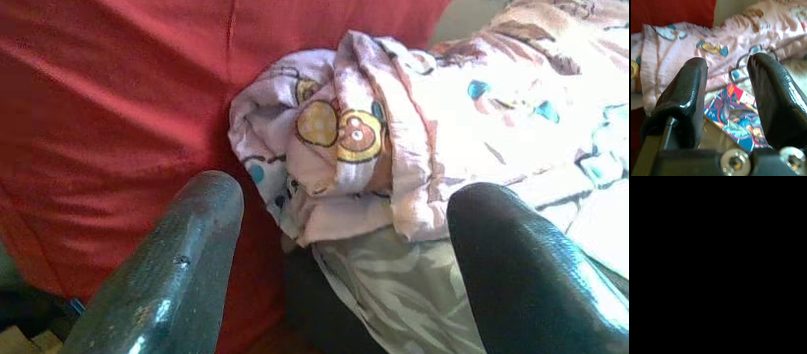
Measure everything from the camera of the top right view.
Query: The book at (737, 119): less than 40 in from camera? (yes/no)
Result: Yes
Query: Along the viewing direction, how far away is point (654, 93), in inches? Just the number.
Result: 18.7
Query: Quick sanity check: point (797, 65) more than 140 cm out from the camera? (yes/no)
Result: No
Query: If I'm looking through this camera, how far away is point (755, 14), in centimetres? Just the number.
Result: 89.3
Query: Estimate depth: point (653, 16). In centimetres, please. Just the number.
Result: 63.6
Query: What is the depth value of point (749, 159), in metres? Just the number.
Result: 0.056
